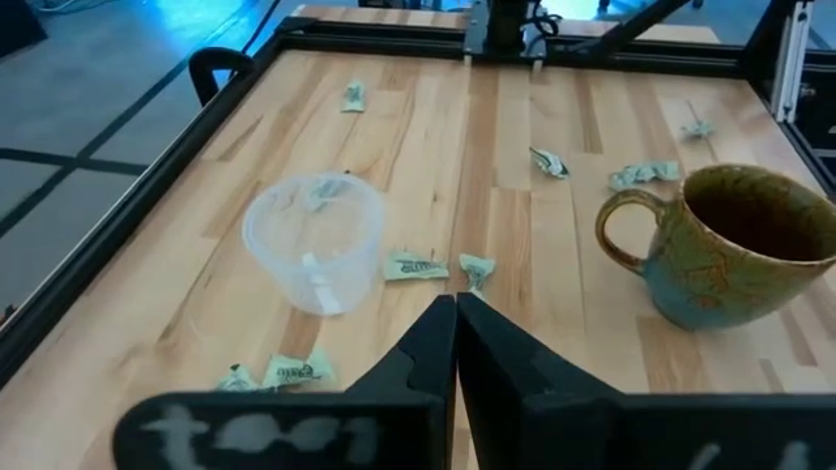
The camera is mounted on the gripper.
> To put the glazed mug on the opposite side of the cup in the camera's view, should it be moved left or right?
left
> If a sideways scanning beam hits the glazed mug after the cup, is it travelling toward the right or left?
right
